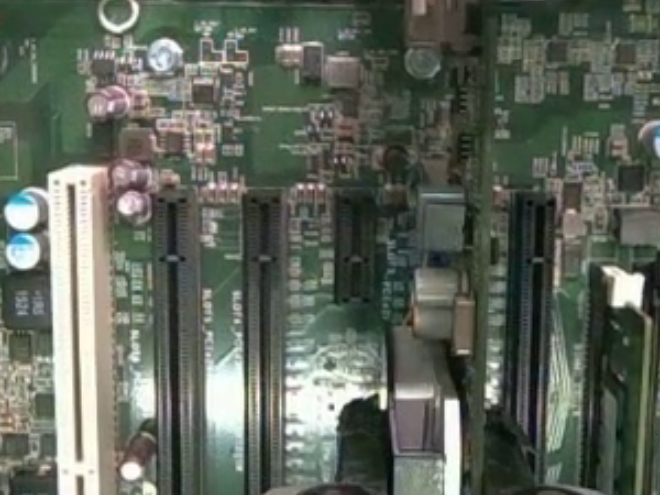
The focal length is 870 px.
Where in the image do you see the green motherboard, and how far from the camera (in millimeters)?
(344, 100), 197 millimeters

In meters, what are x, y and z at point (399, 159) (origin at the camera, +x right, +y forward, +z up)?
(0.016, 0.199, 0.020)

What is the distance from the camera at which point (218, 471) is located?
214mm

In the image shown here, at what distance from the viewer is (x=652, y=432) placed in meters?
0.209

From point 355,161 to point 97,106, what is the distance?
0.058 m

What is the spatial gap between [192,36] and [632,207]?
0.358 ft

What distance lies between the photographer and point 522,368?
0.670ft

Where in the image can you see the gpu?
(427,474)

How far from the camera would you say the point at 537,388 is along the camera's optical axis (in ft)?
0.674

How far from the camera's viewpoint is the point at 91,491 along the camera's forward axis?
204 mm

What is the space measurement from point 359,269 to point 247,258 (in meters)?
0.026

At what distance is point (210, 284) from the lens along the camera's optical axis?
8.12 inches

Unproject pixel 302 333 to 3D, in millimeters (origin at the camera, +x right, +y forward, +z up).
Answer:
(-6, 208, -20)

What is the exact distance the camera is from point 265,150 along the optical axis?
20.0 centimetres

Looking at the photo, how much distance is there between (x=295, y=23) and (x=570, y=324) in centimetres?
9.6

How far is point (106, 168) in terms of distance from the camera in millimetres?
198
